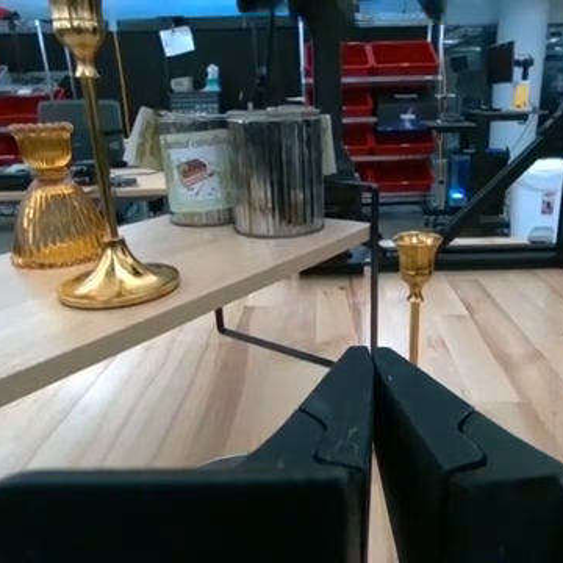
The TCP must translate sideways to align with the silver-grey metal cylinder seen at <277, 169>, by 5cm to the left.
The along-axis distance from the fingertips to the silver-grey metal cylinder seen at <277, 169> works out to 29cm.
